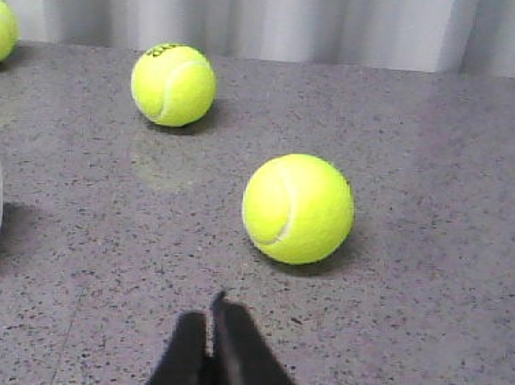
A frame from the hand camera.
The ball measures 6.6cm across.
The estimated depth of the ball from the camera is 37.8cm.
